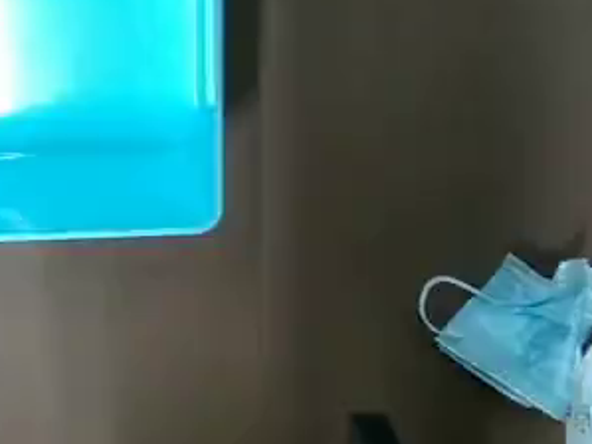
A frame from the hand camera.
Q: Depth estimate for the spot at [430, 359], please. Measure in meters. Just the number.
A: 0.610
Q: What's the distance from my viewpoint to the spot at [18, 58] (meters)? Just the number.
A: 0.450
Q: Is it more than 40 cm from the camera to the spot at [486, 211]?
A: Yes.
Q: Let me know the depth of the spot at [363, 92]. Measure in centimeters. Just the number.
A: 50.3
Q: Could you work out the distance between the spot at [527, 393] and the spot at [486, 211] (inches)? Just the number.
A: 4.9
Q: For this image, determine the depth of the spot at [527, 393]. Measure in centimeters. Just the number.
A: 55.6
